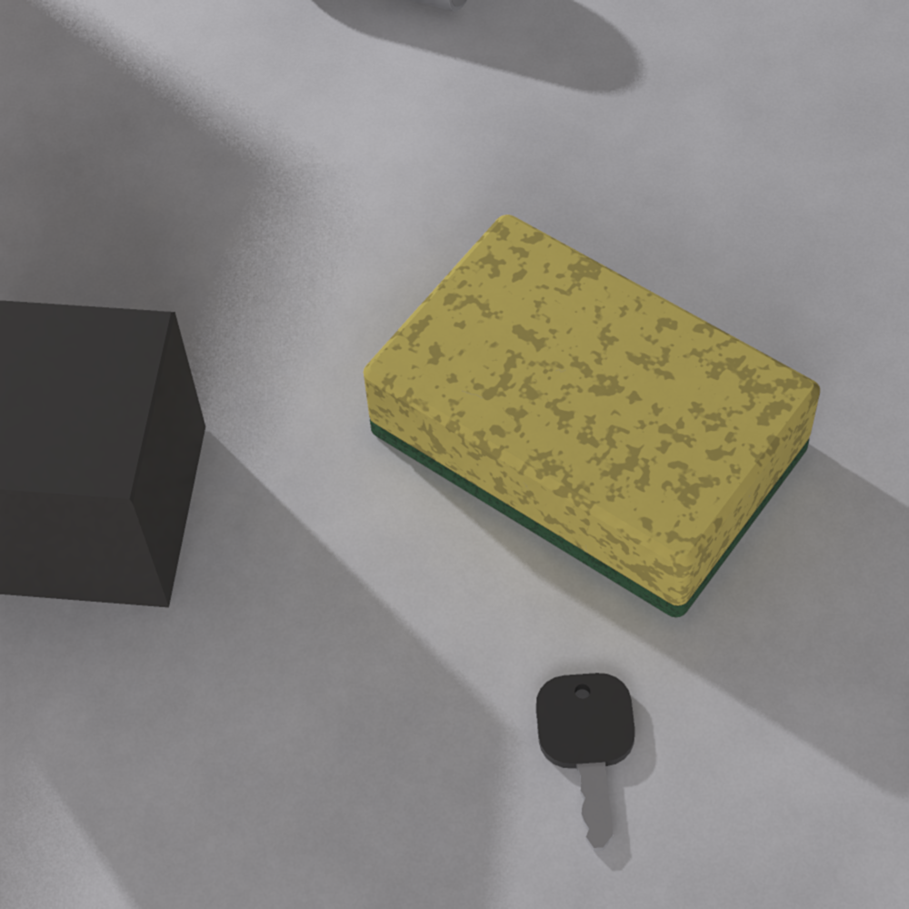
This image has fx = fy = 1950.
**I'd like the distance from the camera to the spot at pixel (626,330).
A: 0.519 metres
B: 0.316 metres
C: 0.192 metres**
A

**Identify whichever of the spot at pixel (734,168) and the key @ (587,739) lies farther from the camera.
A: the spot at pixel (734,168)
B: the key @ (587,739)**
A

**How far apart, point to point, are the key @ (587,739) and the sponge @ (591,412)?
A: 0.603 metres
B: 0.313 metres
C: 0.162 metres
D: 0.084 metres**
D

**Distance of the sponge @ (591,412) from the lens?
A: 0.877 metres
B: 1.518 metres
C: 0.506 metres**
C

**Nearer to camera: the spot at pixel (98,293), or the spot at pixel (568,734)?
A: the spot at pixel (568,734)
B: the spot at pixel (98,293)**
A

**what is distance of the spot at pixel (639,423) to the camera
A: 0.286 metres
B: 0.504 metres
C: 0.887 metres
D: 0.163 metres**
B

